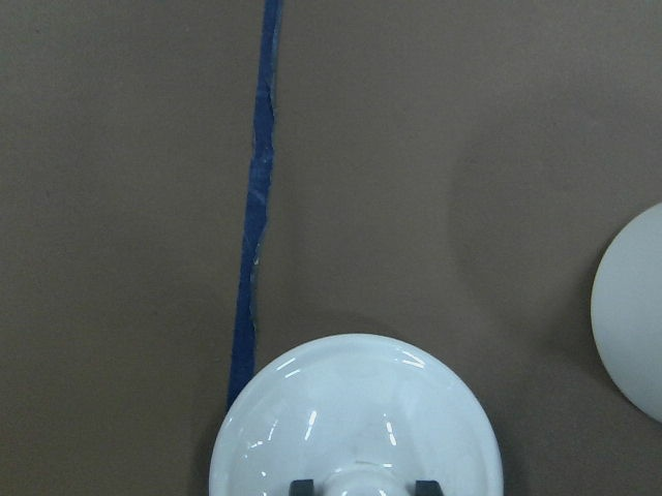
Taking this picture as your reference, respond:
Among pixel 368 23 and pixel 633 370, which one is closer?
pixel 633 370

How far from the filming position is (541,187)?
20.1cm

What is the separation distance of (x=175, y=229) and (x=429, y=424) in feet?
0.406

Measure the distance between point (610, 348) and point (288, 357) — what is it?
0.124m

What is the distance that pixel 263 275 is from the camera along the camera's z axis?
0.196 metres

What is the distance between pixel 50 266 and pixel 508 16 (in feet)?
0.720

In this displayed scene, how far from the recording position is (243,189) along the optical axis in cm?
19.8

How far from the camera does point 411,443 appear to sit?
0.165 m

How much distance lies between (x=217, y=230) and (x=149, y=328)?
0.158ft

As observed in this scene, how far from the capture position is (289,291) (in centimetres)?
19.5

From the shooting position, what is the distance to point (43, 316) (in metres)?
0.195

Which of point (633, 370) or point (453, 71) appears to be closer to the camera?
point (633, 370)

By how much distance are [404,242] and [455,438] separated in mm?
77

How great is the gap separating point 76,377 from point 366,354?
0.119 metres

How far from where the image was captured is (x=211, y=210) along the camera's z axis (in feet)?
0.648

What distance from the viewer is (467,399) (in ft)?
0.551

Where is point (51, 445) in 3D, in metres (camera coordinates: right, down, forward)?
(-0.112, 0.078, 0.191)

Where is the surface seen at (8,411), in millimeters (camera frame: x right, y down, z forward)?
(-130, 65, 192)

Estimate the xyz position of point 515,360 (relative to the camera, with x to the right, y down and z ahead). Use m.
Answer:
(0.075, 0.045, 0.195)

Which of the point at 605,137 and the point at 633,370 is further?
the point at 605,137

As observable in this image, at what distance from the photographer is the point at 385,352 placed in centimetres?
17.0
